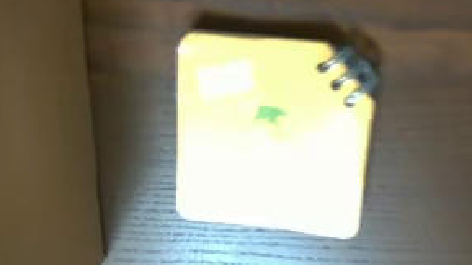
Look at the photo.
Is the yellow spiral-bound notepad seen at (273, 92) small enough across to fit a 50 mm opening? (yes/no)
No

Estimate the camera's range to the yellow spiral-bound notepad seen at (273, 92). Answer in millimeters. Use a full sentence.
The yellow spiral-bound notepad seen at (273, 92) is at a depth of 216 mm.

